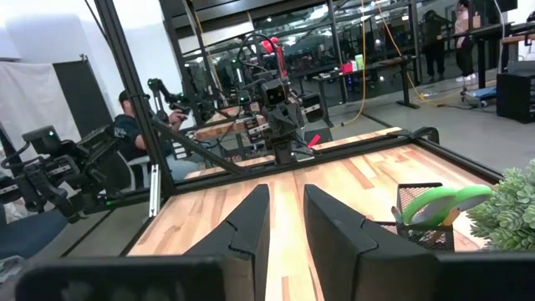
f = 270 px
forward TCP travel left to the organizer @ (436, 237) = 13.7cm.
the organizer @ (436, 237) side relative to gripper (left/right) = Right.
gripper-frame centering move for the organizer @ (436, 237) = 16.7cm right, 12.9cm down.
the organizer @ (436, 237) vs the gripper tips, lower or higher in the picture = Lower.
